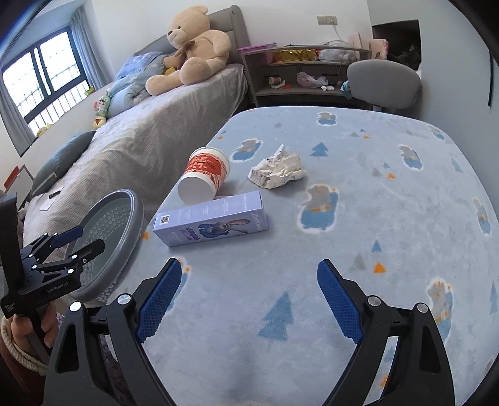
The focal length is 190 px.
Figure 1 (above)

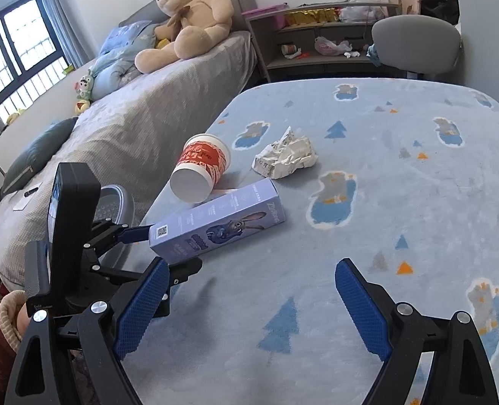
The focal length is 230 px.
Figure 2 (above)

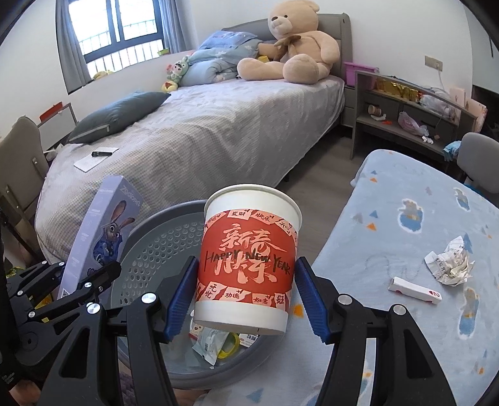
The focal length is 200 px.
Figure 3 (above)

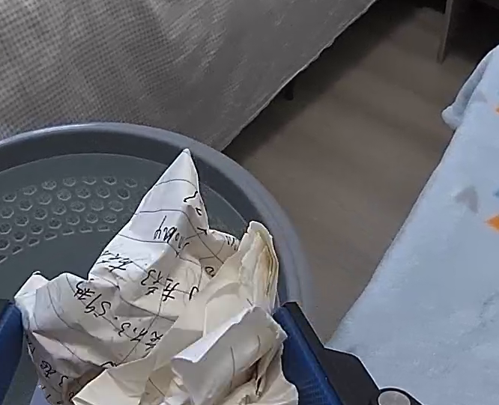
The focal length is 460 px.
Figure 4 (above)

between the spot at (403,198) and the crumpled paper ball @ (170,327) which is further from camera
spot at (403,198)
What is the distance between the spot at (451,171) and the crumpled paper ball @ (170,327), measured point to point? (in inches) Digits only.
10
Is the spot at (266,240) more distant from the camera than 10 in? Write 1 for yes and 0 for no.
0
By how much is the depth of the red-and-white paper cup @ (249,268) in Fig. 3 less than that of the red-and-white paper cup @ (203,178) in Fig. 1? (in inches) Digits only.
6
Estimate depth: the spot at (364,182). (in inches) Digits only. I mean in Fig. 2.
10
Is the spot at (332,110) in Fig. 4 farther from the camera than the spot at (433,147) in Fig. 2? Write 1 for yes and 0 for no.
1
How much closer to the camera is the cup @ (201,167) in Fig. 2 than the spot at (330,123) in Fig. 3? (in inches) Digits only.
35
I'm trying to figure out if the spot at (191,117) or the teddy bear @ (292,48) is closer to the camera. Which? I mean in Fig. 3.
spot at (191,117)
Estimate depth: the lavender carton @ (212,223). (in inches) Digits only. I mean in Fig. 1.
9
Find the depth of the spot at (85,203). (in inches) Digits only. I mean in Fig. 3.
13
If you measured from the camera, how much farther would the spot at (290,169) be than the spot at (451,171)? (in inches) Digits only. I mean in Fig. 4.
24
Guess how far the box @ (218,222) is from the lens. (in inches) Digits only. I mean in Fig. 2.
9
